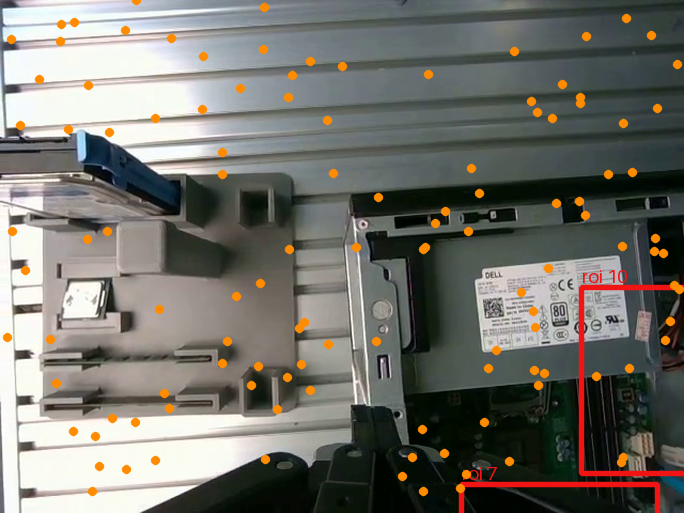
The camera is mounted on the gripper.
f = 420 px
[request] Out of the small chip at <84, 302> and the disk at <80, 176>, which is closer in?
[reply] the disk
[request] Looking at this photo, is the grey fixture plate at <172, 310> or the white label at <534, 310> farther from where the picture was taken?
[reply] the grey fixture plate
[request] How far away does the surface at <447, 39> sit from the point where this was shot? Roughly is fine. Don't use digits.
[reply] fifteen inches
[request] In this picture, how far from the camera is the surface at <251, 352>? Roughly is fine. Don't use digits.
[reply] fourteen inches
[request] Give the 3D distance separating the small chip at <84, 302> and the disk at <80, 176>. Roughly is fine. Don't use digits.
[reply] seven inches
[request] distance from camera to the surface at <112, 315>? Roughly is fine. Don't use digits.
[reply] fourteen inches
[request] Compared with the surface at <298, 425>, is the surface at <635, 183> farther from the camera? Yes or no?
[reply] no
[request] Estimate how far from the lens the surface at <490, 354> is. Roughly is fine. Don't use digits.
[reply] eight inches
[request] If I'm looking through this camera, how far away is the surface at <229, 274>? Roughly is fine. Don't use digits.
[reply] fourteen inches
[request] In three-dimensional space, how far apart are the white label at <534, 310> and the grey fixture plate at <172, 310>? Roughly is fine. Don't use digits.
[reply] eleven inches
